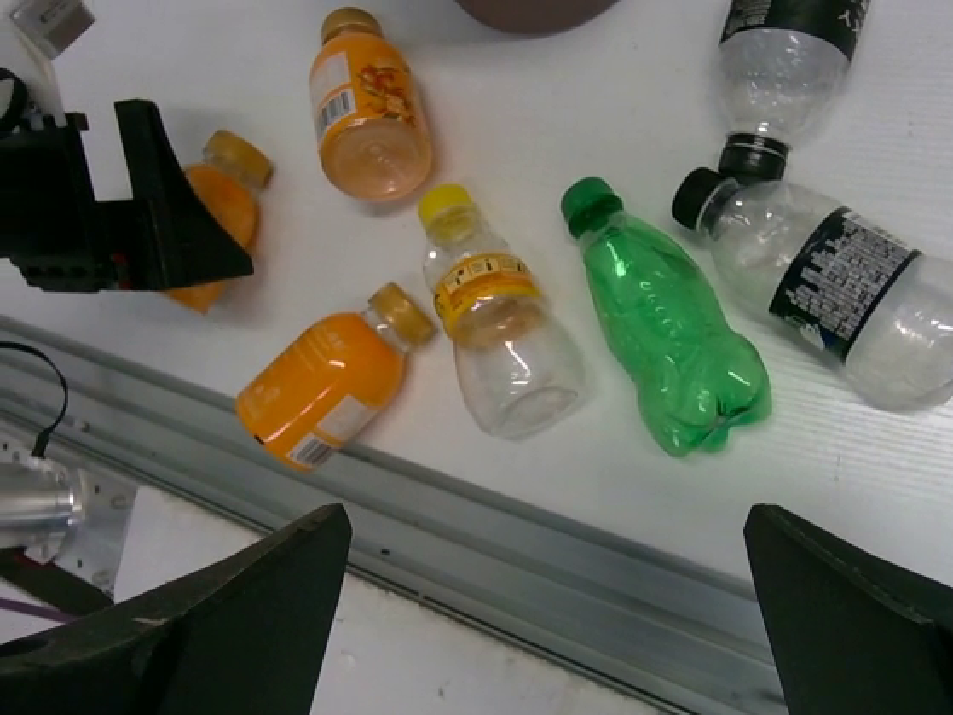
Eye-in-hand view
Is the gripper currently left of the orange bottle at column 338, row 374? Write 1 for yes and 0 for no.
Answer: 0
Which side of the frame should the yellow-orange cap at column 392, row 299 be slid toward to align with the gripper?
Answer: Right
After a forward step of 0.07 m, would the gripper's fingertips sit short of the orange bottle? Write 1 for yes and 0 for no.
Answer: 1
